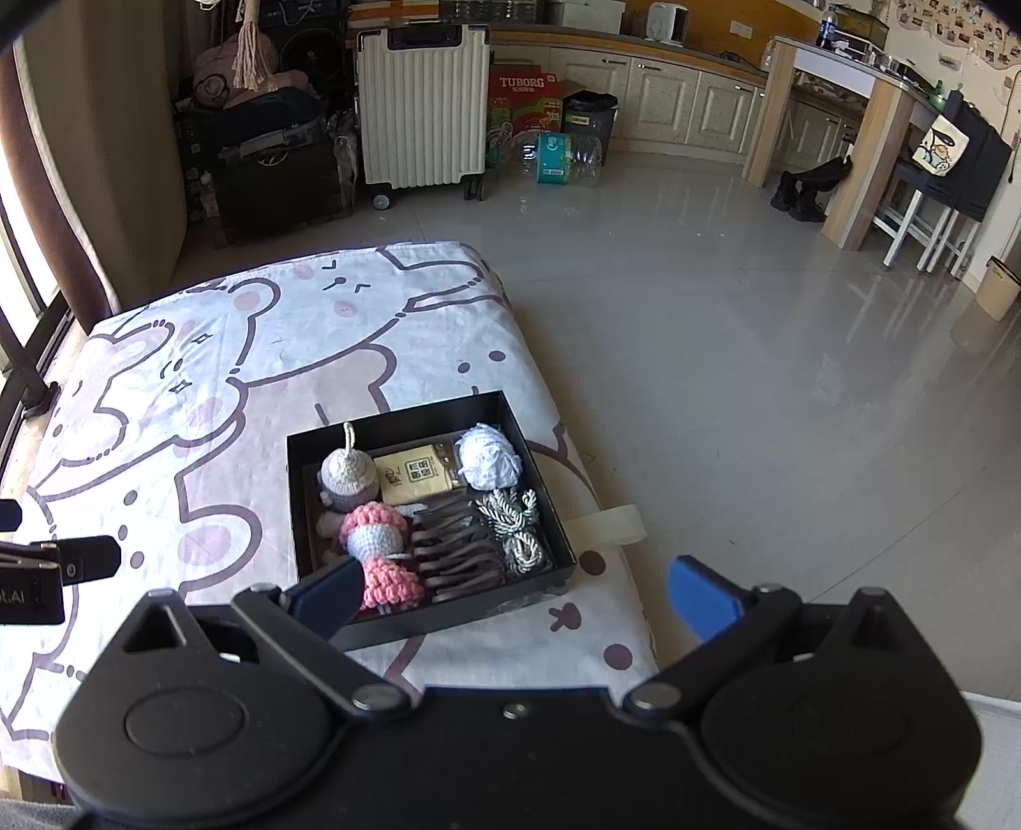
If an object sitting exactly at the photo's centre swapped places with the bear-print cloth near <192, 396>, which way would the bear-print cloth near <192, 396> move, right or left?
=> right
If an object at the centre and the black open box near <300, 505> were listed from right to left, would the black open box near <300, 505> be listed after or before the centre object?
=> after
